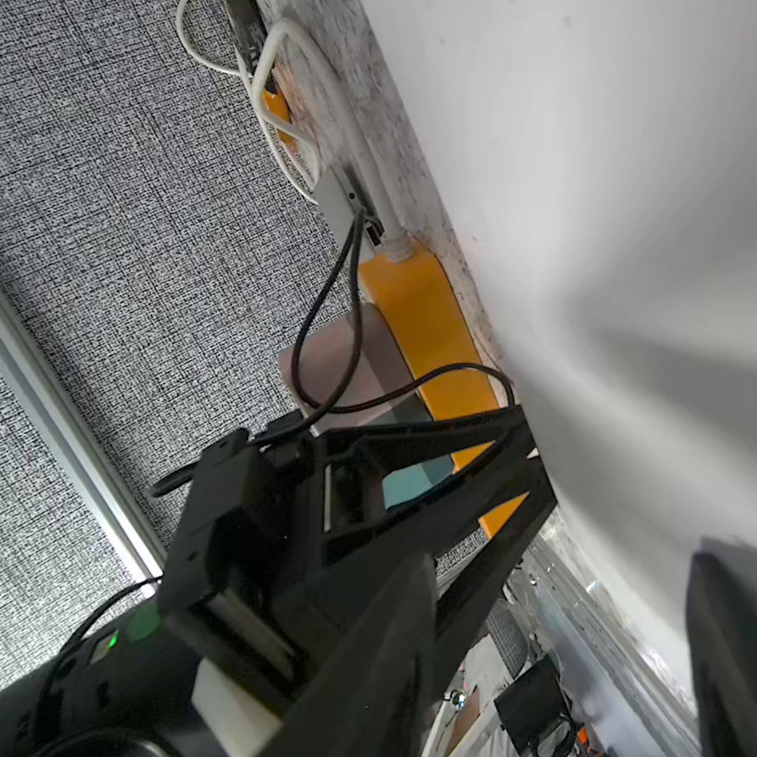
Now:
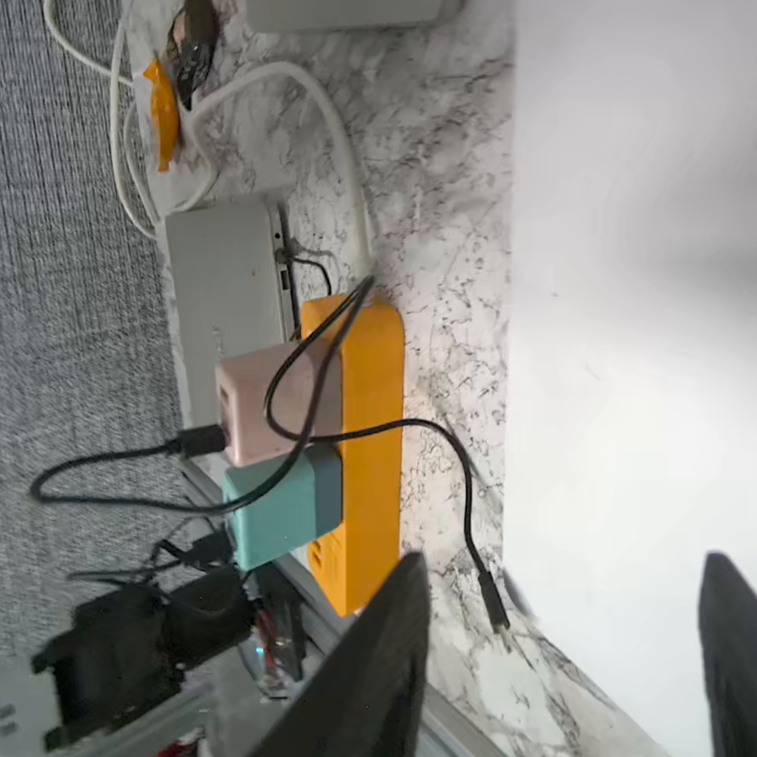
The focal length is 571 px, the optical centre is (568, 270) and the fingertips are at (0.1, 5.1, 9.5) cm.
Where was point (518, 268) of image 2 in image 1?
[449, 210]
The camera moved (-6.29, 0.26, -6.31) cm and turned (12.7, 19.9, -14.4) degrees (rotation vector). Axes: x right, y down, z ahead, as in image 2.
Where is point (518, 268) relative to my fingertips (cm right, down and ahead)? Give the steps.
Match in image 1: (449, 210)
Lens distortion: small
Corrected for the turn = (449, 210) rotated by (-12.7, -19.9, 14.4) degrees = (224, 278)
Disparity in x = 224 - 518 = -294 px
Pixels from centre = 224 - 568 = -344 px
Depth = (focal length * move right - pixels from centre * move ahead) / disparity = (571 * (-6.29) - (-344) * (-6.31)) / (-294) = (-3591.59 - 2170.64) / (-294) = -5762.23 / (-294) = 19.6 cm
Right of the camera = (x - centre x) * depth / focal length = (518 - 568) * 19.6 / 571 = -1.7 cm
Down from the camera = (y - centre y) * depth / focal length = (268 - 270) * 19.6 / 571 = -0.1 cm
From the fingertips = (right, down, depth) - fingertips = (-1.7, -0.1, 19.6) - (0.1, 5.1, 9.5) = (-1.8, -5.2, 10.1) cm
Between the fingers? no
